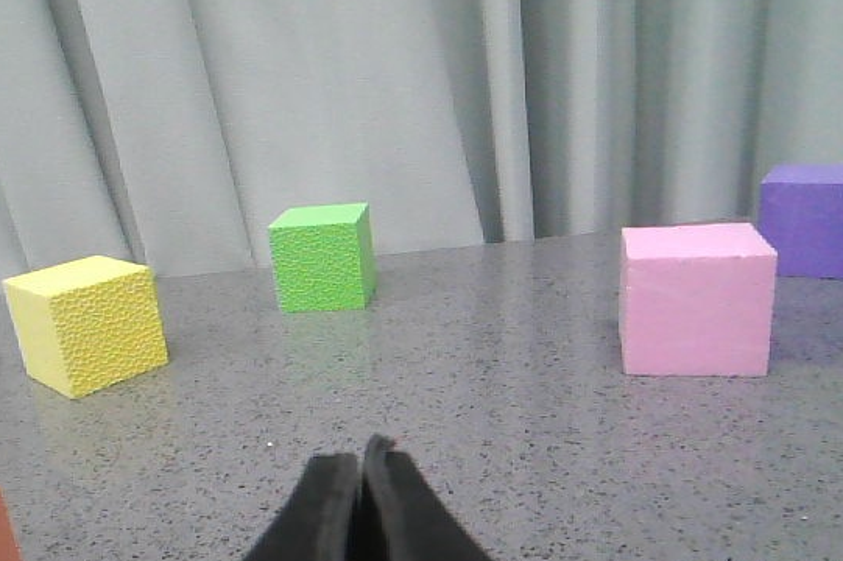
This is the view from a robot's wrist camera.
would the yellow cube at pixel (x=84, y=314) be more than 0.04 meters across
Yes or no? yes
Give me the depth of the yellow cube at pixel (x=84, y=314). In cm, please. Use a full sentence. The yellow cube at pixel (x=84, y=314) appears at a camera distance of 41.3 centimeters.
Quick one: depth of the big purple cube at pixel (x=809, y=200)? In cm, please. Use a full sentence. The big purple cube at pixel (x=809, y=200) lies at roughly 46.7 centimeters from the camera.
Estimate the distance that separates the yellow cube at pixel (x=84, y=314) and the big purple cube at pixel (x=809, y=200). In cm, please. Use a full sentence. The direct distance between the yellow cube at pixel (x=84, y=314) and the big purple cube at pixel (x=809, y=200) works out to 43.0 centimeters.
